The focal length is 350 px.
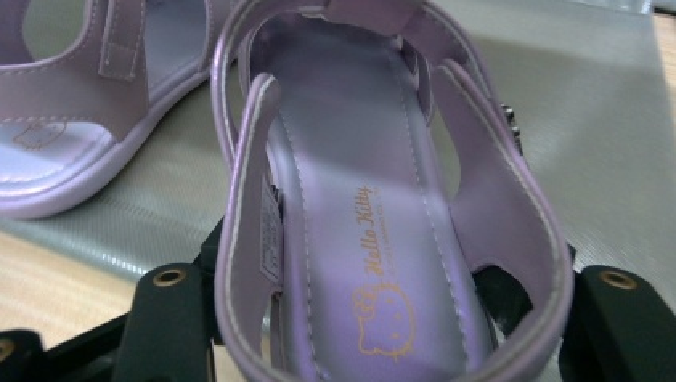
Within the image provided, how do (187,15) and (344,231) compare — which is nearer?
(344,231)

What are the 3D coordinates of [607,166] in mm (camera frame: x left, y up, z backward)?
(-118, 11, -151)

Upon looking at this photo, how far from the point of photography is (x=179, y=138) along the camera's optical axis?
0.157m

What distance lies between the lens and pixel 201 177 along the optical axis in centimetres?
14.6

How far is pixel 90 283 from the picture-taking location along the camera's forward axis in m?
0.127

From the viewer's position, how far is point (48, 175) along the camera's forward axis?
0.122 metres

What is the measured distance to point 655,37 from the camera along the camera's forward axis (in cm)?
19.8

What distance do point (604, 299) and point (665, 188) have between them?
13.0cm

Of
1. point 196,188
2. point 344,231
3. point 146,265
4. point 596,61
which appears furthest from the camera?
point 596,61

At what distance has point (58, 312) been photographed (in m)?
0.122

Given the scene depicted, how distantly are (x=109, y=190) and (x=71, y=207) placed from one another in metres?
0.015

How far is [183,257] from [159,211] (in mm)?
26

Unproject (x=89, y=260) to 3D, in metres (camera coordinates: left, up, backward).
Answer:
(0.091, -0.026, -0.127)

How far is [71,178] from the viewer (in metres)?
0.123

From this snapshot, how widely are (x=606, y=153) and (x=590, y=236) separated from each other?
0.152 ft

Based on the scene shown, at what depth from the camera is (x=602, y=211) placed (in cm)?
14.0

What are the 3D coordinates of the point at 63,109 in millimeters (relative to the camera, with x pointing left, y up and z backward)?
(86, 25, -108)

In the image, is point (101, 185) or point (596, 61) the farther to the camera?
point (596, 61)

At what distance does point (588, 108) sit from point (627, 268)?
3.23 inches

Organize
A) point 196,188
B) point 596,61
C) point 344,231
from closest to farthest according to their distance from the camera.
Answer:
point 344,231 → point 196,188 → point 596,61

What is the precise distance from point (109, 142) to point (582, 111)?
0.689 ft

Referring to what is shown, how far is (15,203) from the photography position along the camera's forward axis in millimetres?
118

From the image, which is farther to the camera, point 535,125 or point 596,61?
point 596,61
